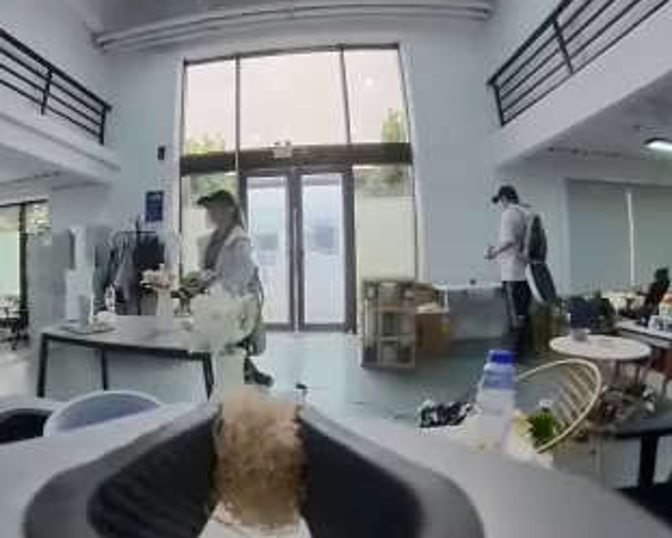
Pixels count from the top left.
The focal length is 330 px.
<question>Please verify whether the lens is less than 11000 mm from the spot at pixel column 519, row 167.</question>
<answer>yes</answer>
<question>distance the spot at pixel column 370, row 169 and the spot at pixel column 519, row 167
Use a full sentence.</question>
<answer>The Euclidean distance from the spot at pixel column 370, row 169 to the spot at pixel column 519, row 167 measures 219.0 cm.</answer>
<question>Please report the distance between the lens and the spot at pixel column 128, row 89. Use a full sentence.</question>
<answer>The camera sees the spot at pixel column 128, row 89 at a depth of 403.5 cm.</answer>
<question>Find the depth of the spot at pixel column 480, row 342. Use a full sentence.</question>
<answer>The distance between the lens and the spot at pixel column 480, row 342 is 400.5 cm.</answer>
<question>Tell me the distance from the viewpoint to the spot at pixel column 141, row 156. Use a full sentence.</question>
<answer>Seen from the camera, the spot at pixel column 141, row 156 lies at a depth of 412.0 cm.</answer>
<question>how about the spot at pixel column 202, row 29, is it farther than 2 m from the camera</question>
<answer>yes</answer>
